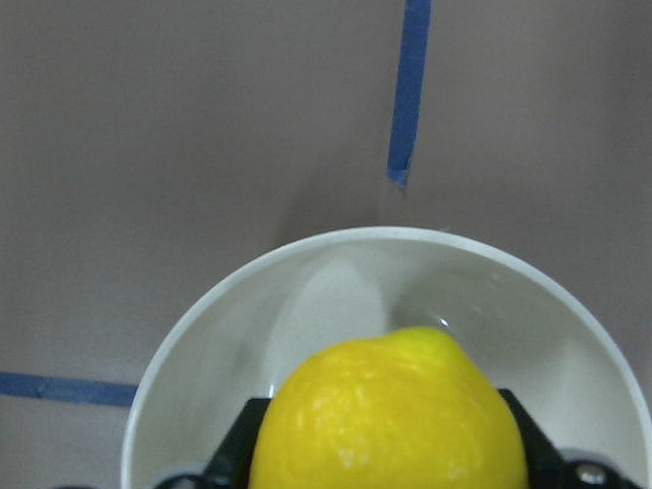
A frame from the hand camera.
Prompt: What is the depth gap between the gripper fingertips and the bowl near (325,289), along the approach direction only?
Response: 5.1 centimeters

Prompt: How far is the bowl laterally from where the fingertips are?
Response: left 1.5 centimeters

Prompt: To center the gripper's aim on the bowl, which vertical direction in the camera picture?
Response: up

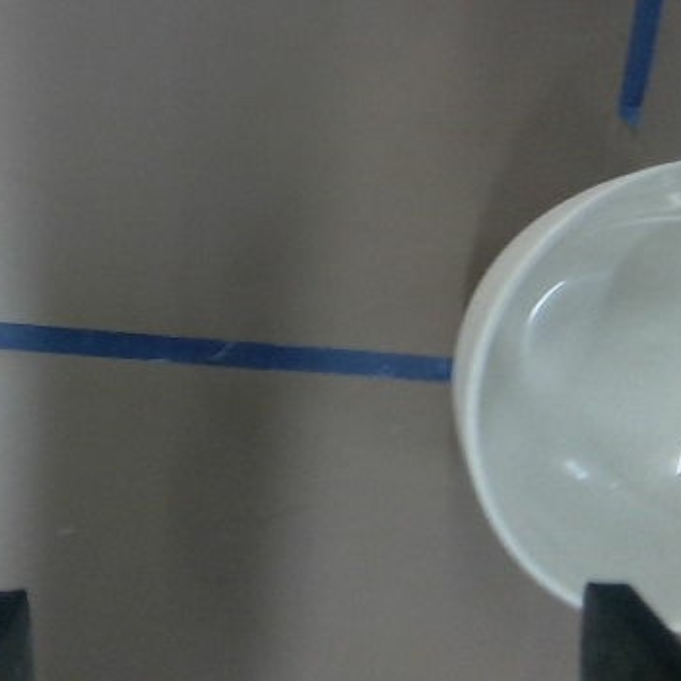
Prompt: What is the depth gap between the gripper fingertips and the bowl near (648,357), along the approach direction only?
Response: 21.4 centimeters

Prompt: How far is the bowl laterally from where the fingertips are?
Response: right 15.8 centimeters

